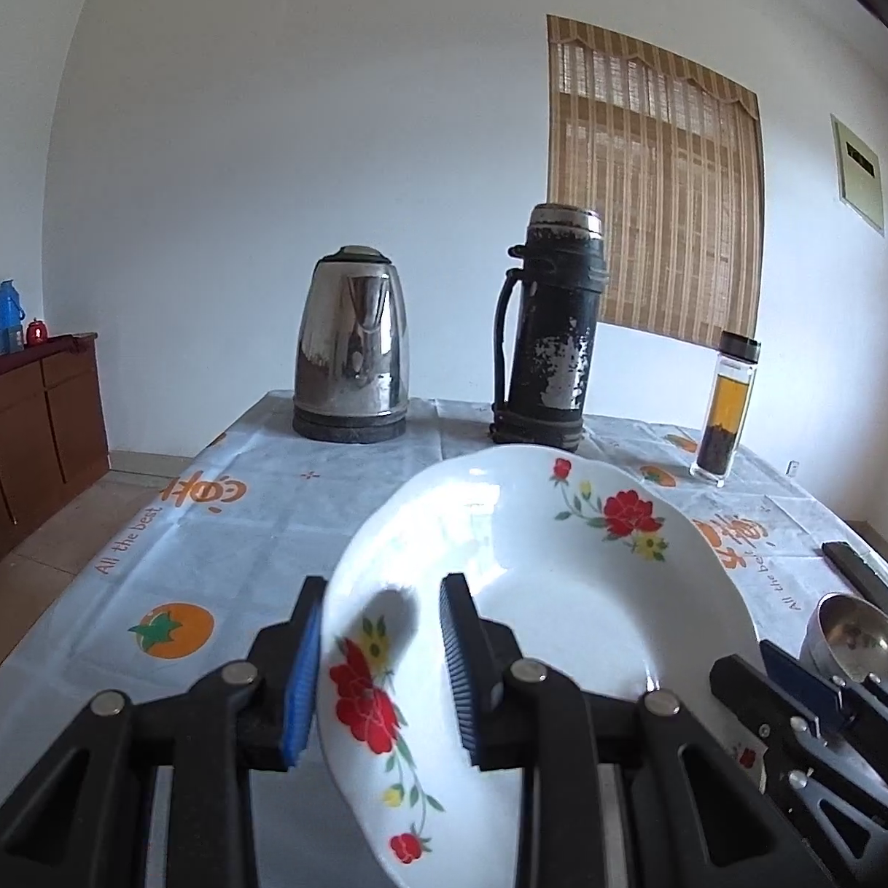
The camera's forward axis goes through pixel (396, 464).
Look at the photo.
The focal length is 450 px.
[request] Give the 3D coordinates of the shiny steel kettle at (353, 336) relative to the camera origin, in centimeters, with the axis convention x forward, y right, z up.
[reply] (52.5, -4.0, 16.8)
